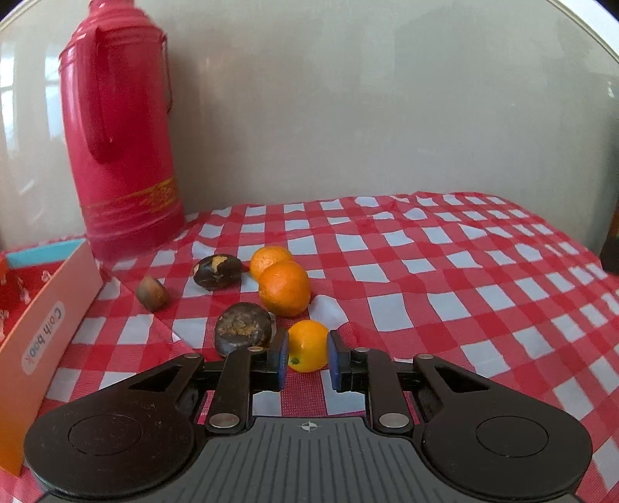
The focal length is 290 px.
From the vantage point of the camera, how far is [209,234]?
1.122 feet

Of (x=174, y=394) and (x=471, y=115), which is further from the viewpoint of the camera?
(x=471, y=115)

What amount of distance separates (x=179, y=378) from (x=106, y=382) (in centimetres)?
14.2

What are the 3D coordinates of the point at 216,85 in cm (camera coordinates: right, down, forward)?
(-13.7, -26.8, 34.8)

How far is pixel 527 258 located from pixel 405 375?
0.302m

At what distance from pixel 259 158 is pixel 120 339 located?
0.325 meters

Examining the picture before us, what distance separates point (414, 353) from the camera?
18.3 centimetres

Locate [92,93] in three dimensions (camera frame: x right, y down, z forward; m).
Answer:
(-0.210, -0.169, 0.181)

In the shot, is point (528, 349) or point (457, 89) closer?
point (528, 349)

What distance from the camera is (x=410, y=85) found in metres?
0.379

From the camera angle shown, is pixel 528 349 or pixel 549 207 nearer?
pixel 528 349

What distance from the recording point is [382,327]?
0.674ft

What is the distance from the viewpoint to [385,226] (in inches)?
13.69

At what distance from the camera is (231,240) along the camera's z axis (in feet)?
1.079

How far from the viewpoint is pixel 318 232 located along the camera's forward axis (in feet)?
1.109

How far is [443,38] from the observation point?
1.092 ft

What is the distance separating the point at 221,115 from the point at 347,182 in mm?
227

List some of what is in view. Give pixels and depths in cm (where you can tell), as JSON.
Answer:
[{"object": "larger orange", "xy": [286, 288], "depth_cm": 19.9}, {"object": "red-and-white checked cloth", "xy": [425, 271], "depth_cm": 26.7}, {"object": "orange box", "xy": [47, 320]}, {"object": "red thermos", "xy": [124, 136], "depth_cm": 24.4}]
